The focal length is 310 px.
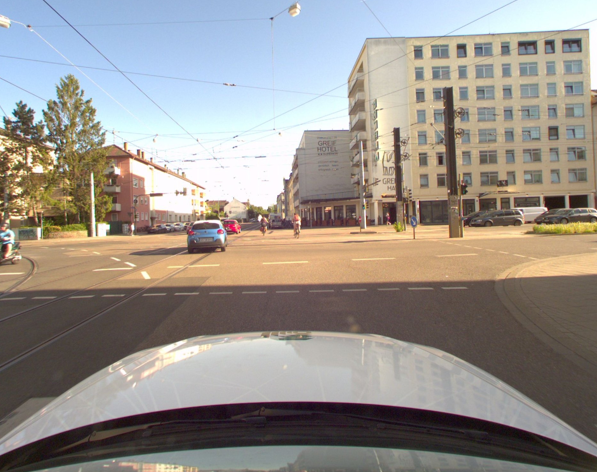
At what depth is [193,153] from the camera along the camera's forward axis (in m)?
20.1

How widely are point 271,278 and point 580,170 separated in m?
51.3

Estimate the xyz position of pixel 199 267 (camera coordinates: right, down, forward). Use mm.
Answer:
(-3016, 939, 9291)

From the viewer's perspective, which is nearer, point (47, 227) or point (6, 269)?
point (6, 269)

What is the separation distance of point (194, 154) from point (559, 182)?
46.1 meters

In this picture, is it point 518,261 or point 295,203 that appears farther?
point 295,203

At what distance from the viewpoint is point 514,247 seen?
12584 millimetres

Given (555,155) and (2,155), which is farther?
(555,155)

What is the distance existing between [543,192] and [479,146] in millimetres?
10183

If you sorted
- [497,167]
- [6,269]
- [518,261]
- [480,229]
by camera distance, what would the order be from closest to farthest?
[518,261], [6,269], [480,229], [497,167]

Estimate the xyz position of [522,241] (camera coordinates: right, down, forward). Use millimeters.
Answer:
(9866, 200, 14331)

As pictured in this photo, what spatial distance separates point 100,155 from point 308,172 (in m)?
30.3

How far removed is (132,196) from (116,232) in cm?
716

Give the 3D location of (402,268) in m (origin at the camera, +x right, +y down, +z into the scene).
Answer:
(2.81, 0.85, 8.72)

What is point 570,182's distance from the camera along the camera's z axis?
41685 millimetres

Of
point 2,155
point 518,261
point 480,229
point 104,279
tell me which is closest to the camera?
point 104,279

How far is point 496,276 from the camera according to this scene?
758 centimetres

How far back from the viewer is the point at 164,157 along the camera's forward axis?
18.8 meters

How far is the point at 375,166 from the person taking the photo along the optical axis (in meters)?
40.8

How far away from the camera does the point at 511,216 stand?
28888 mm

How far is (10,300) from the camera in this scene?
19.1 ft

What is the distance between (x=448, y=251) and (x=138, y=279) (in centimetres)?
1037

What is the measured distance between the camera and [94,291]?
6.41m
